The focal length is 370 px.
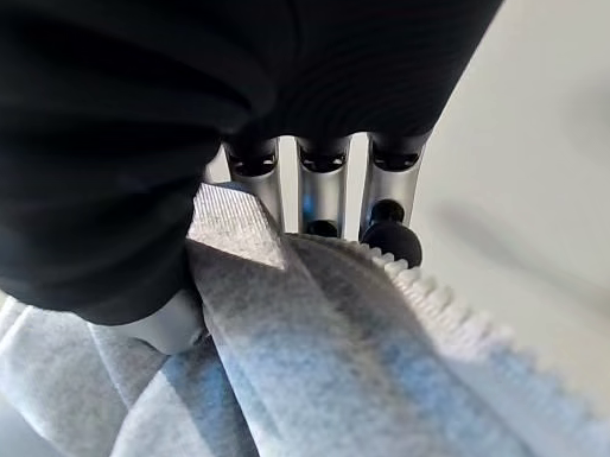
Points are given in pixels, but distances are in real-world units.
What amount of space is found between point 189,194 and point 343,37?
0.042 metres

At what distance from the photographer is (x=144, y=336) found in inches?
4.01

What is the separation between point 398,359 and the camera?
0.088 m

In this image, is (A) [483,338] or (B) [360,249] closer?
(A) [483,338]

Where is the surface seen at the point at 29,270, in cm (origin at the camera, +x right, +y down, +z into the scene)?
(-5.3, 0.8, 7.3)

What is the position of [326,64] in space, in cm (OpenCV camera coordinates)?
(0.4, -3.1, 7.5)

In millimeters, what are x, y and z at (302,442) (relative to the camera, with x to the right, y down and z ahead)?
(-1, 50, 83)

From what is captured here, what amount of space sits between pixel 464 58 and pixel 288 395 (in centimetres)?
8.4

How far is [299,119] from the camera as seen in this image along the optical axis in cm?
9.3

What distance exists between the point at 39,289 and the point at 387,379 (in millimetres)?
79

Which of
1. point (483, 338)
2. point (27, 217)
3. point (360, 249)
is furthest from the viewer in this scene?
point (360, 249)

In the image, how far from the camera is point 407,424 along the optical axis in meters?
0.078

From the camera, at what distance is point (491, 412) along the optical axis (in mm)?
73

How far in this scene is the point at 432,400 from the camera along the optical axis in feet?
0.260

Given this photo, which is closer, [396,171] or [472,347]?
[472,347]

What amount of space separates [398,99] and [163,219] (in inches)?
2.23

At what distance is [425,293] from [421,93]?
0.050 m

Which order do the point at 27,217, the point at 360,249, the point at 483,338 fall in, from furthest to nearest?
the point at 360,249, the point at 483,338, the point at 27,217

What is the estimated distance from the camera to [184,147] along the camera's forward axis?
0.068m

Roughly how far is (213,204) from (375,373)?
0.074 metres

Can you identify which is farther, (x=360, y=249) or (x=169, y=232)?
(x=360, y=249)

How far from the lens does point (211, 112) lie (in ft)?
0.217

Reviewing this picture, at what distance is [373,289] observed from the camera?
0.105m
